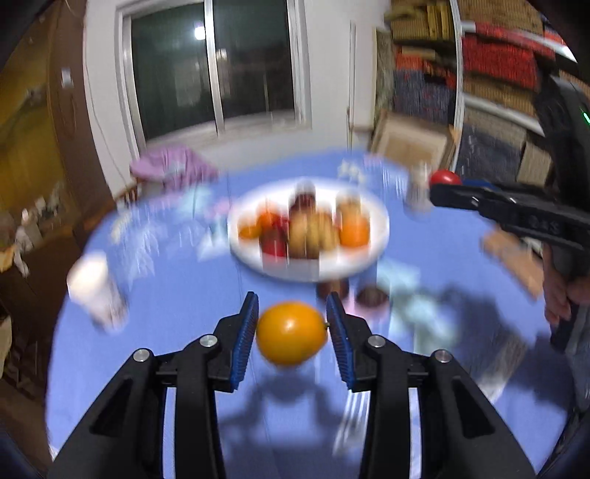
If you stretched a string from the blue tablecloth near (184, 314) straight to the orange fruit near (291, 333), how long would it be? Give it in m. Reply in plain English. The straight-line distance between the blue tablecloth near (184, 314) and the orange fruit near (291, 333) is 0.215 meters.
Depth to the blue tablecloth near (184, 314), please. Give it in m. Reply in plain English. From the viewpoint of this photo, the blue tablecloth near (184, 314) is 0.258 meters away.
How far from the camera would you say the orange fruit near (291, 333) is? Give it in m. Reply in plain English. The camera sees the orange fruit near (291, 333) at a depth of 0.100 meters.
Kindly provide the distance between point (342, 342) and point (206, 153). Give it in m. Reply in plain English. Straight-line distance, point (342, 342) to point (206, 153): 1.417 meters.
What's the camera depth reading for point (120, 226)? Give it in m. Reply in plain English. The picture puts point (120, 226) at a depth of 0.440 meters.
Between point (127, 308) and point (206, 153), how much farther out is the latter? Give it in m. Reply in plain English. The additional distance from the camera to point (206, 153), beyond point (127, 308), is 0.995 meters.
